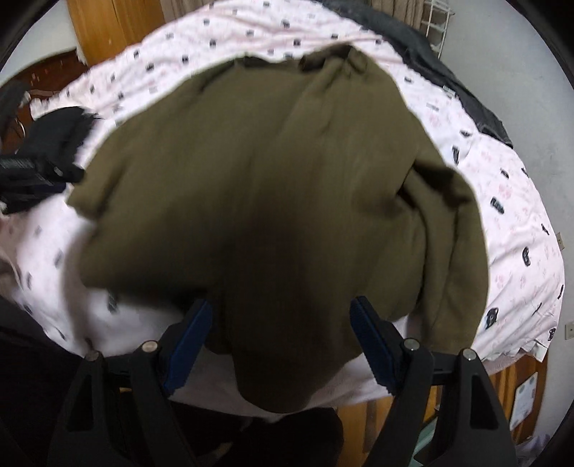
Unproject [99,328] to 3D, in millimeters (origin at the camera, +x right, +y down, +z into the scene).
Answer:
(-217, 103, 184)

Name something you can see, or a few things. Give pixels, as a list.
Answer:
- pink sheet (509,230)
- olive-green garment (273,187)

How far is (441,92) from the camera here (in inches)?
16.07

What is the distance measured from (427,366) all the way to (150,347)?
10.1 centimetres

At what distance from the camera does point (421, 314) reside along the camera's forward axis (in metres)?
0.172

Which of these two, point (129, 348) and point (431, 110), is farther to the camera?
point (431, 110)

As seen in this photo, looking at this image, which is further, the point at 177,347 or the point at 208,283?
the point at 208,283

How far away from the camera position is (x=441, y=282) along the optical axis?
169mm

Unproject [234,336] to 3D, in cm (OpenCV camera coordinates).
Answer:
(-3.4, 6.7, 14.7)

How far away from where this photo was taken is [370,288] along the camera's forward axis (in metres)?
0.160

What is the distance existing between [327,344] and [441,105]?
0.591 metres

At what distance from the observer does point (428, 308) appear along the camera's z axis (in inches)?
6.50

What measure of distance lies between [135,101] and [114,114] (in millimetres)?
73

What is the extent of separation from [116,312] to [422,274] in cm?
31.9

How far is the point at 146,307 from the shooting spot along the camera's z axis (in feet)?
0.621

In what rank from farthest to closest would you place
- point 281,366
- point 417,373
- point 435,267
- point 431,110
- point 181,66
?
point 181,66
point 431,110
point 435,267
point 281,366
point 417,373

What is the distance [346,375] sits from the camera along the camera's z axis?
0.164 m

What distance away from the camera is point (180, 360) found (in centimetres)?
7.1
